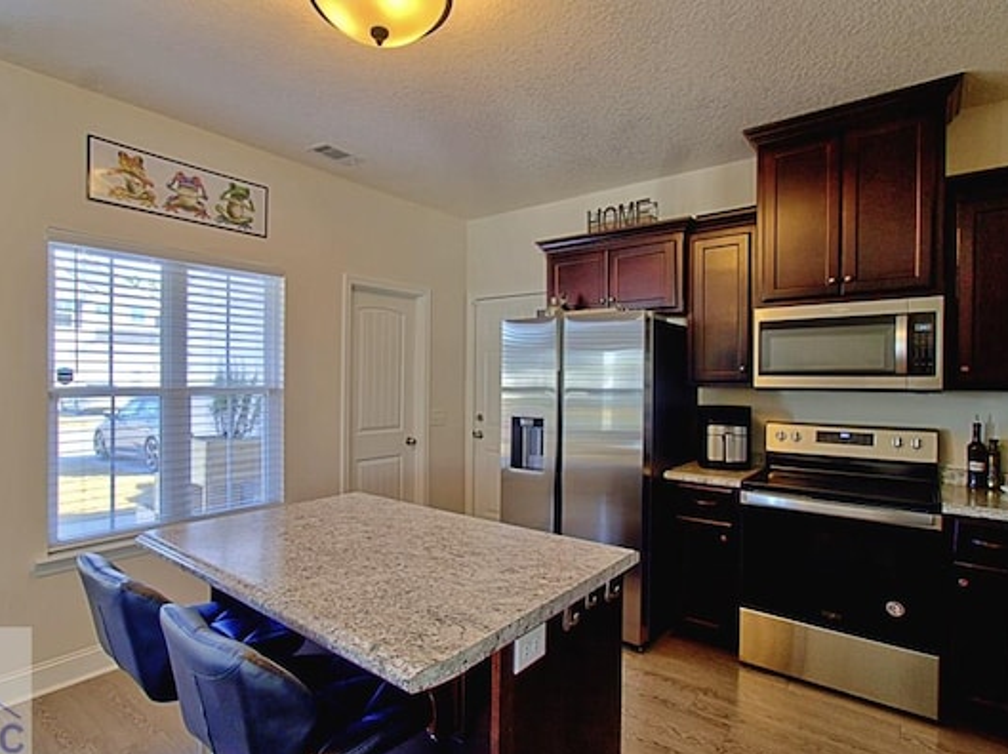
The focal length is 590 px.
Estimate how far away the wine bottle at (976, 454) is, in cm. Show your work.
Opposite edges: (977, 420), (977, 490)
True span ≈ 32.5 cm
Span in pixels = 490 - 420 = 70 px
Distance = focal length * true span / span in pixels = 590 * 32.5 / 70 = 273.9 cm
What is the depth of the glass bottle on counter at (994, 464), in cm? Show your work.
Opposite edges: (994, 437), (995, 490)
True span ≈ 24.7 cm
Span in pixels = sqrt((995 - 994)^2 + (490 - 437)^2) = 53 px
Distance = focal length * true span / span in pixels = 590 * 24.7 / 53 = 275.0 cm
